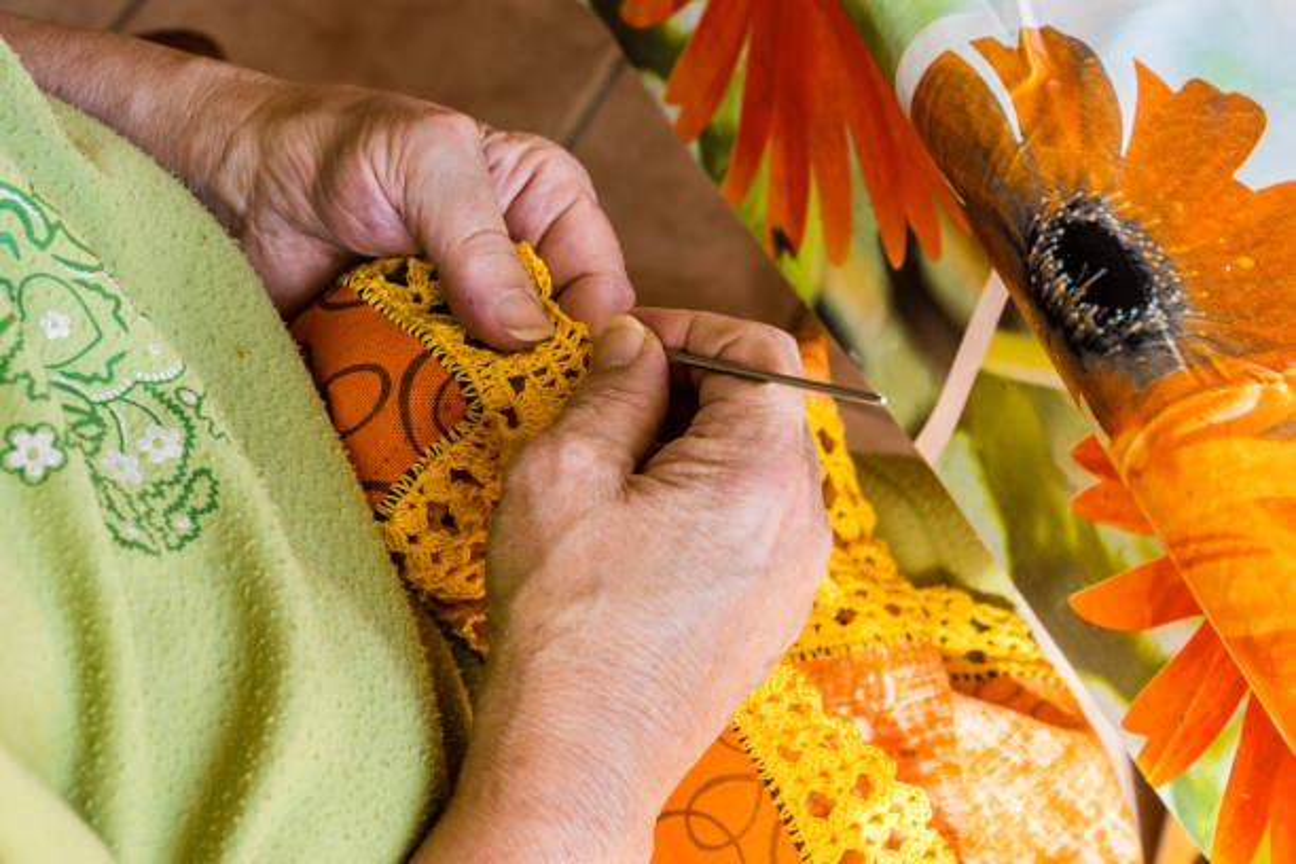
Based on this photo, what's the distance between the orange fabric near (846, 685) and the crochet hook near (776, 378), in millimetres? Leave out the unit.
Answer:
117
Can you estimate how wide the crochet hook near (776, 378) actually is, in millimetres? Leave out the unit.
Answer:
3
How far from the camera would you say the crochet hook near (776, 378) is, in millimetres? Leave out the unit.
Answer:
517
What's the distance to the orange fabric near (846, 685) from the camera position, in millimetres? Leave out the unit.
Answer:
572
